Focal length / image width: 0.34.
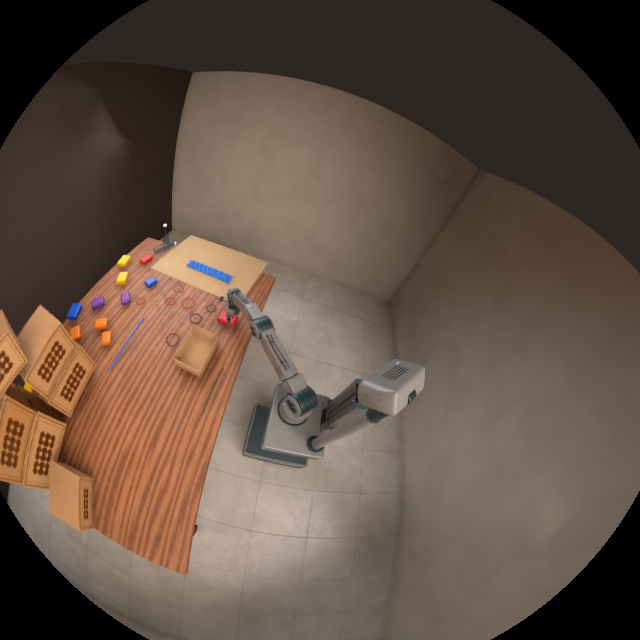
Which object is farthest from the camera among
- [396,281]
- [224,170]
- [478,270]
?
[396,281]

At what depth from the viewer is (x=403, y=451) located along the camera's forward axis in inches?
75.57

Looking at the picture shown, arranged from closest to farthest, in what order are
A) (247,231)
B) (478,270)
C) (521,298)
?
(521,298), (478,270), (247,231)

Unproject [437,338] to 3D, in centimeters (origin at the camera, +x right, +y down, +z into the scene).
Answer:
(126.0, 19.8, 210.8)

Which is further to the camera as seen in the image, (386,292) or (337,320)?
(386,292)

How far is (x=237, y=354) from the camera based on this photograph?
1.277m

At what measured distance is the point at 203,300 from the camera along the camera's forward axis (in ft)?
4.692

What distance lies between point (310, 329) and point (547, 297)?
7.950 feet

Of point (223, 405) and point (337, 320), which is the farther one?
point (337, 320)

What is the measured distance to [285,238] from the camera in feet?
9.688

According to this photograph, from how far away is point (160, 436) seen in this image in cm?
79.0

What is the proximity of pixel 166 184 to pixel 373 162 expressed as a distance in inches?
112.73

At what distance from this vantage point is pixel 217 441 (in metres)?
1.468

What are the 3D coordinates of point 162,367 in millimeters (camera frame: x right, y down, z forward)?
(-915, 276, 1021)

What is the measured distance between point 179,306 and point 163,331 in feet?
0.769

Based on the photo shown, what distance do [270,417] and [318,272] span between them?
2658 millimetres

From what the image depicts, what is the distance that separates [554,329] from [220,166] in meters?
3.800

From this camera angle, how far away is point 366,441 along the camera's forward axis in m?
1.919

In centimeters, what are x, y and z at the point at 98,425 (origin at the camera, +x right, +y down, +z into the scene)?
(-118.3, 56.4, 63.1)

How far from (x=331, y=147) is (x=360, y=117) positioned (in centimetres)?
52.0

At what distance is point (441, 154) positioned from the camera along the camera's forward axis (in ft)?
5.912

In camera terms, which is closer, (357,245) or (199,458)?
(199,458)

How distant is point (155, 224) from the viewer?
7.837ft
